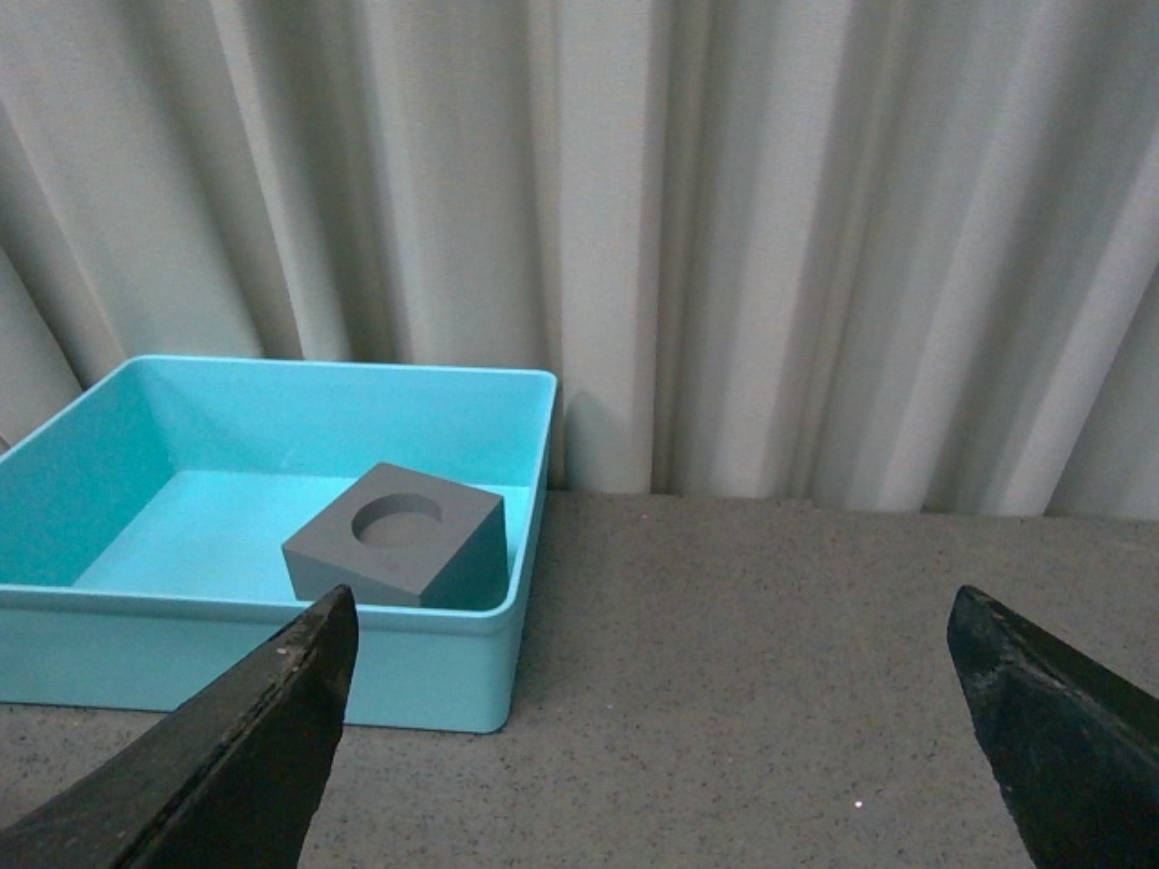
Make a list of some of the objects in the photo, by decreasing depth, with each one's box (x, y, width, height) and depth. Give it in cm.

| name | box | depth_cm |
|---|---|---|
| turquoise plastic bin | [0, 357, 556, 376] | 52.3 |
| gray curtain | [0, 0, 1159, 518] | 49.8 |
| gray block | [283, 463, 226, 147] | 41.2 |

